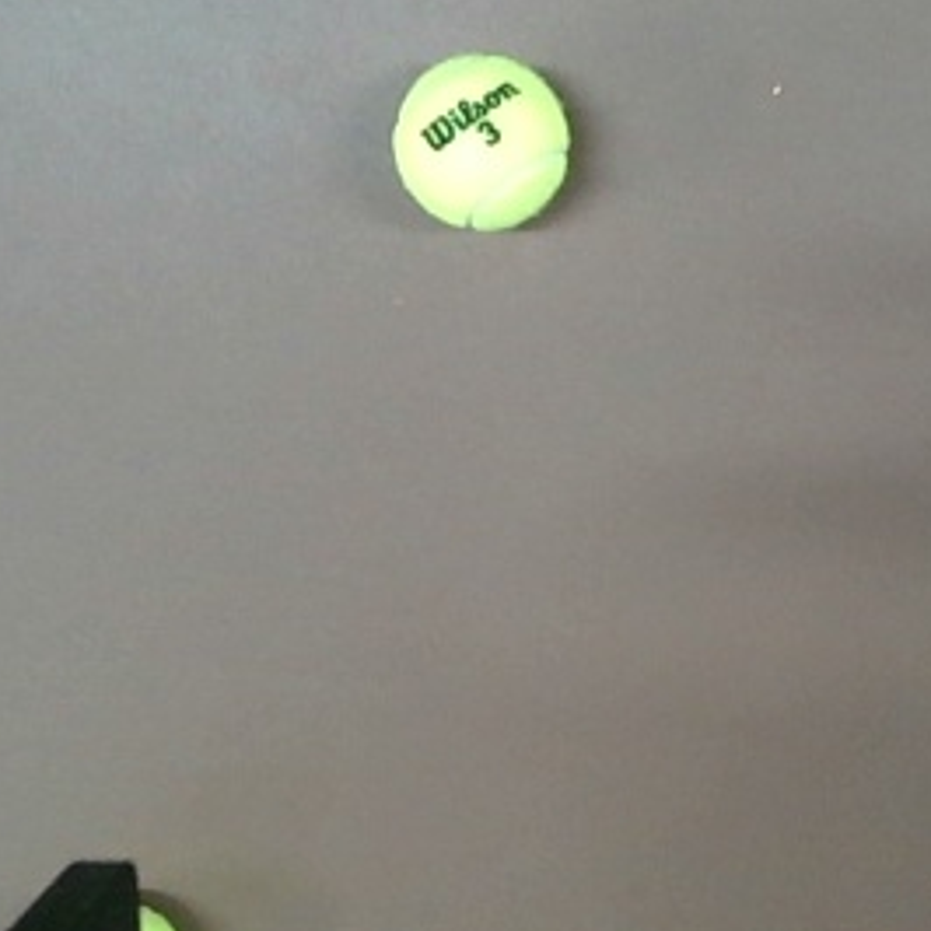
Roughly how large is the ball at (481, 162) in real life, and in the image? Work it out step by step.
Physical span ≈ 6.7 cm
Edge pixels: (481, 54), (481, 229)
Span in the image = 229 − 54 = 175 px
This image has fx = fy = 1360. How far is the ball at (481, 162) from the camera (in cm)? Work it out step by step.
Depth = focal length × physical span ÷ span in the image = 1360 × 6.7 ÷ 175 = 52.1 cm
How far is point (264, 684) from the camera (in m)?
0.626
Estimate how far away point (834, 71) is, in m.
0.565
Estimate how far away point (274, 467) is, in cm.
60.3
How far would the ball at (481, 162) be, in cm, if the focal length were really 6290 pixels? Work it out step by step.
Depth = focal length × physical span ÷ span in the image = 6290 × 6.7 ÷ 175 = 240.8 cm
